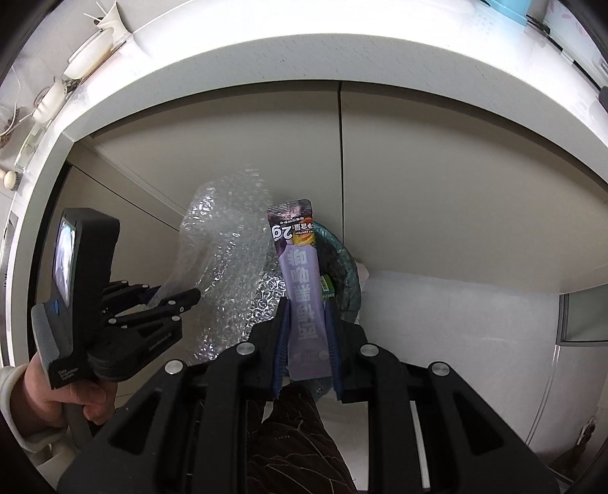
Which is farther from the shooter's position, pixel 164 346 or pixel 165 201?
pixel 165 201

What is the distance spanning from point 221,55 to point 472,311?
1019 mm

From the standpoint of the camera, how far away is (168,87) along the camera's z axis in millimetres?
129

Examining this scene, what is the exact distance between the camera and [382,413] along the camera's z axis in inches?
1.91

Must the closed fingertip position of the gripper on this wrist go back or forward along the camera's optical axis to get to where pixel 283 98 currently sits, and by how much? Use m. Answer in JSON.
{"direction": "forward", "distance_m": 0.034}

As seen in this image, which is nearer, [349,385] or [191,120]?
[349,385]

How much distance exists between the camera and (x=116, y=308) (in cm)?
11.0

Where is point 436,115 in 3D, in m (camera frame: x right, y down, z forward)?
(0.100, -0.104, 0.143)

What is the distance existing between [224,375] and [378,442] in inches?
1.95

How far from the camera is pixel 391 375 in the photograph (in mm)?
63

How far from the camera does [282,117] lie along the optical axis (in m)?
0.19

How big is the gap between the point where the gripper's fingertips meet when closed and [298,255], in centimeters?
3.4

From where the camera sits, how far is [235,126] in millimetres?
205

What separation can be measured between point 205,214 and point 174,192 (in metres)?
0.29

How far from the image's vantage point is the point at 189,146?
245 mm

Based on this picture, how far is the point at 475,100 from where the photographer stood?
9.9 cm

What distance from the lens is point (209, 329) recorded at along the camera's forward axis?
0.16 meters

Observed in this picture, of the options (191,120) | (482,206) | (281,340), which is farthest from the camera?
(482,206)

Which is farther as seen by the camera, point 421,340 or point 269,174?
point 421,340

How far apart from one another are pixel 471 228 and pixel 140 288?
1.386 ft

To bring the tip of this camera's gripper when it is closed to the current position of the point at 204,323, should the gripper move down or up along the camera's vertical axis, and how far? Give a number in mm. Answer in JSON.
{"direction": "down", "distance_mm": 21}

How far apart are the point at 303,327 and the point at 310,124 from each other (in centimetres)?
16.9

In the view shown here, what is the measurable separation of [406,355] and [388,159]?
76.2cm

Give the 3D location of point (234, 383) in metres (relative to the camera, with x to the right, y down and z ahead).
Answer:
(-0.022, 0.041, 0.059)

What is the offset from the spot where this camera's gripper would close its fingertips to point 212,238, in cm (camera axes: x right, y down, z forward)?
(-7.9, -4.4, 4.8)

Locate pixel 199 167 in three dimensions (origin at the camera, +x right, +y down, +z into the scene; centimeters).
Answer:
(-15.6, -11.4, 29.4)

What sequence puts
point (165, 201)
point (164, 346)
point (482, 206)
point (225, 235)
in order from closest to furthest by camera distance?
1. point (164, 346)
2. point (225, 235)
3. point (482, 206)
4. point (165, 201)
